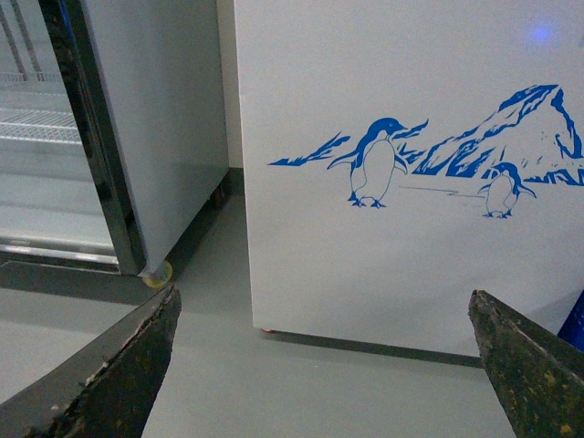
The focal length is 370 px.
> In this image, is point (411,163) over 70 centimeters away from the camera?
No
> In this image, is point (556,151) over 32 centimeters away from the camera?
Yes
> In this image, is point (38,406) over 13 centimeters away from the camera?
No
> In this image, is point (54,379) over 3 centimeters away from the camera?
Yes
